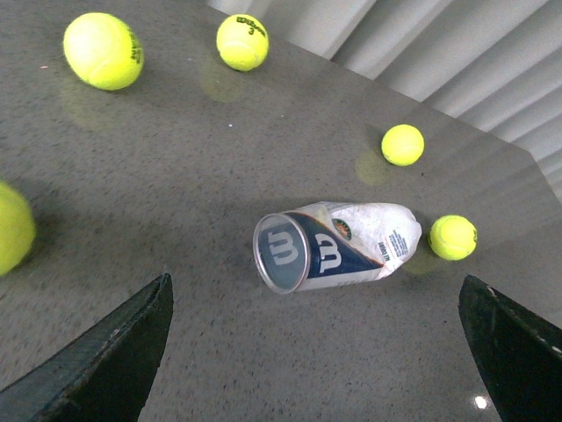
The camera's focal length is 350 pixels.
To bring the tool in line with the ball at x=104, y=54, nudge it left.
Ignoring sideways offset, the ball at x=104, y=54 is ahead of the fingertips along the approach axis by 26 cm.
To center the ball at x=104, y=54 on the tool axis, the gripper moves 17 cm to the left and 4 cm up.
